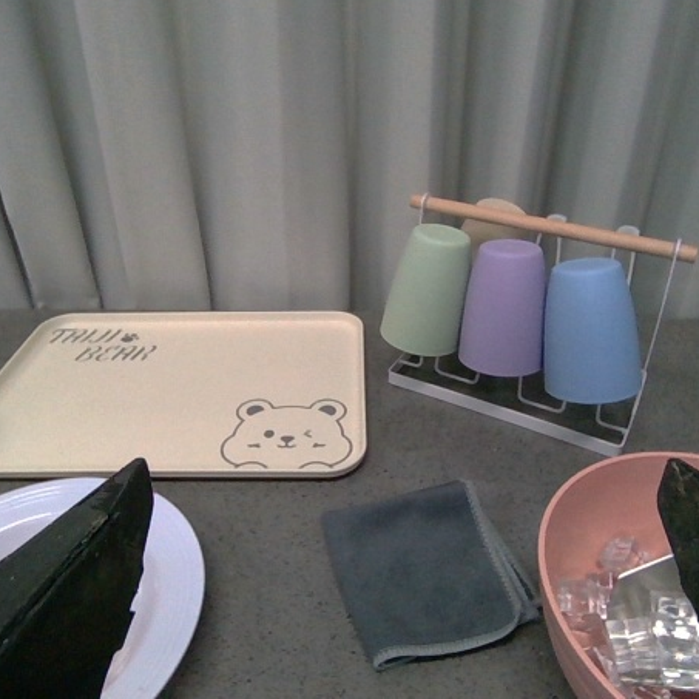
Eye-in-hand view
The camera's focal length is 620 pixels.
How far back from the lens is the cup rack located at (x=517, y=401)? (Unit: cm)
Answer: 59.3 centimeters
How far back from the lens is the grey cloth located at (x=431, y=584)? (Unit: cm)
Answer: 41.7 centimeters
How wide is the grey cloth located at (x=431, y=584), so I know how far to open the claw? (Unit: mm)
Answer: 121 millimeters
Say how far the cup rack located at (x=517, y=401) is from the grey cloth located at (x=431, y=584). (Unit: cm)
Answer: 23.3 centimeters
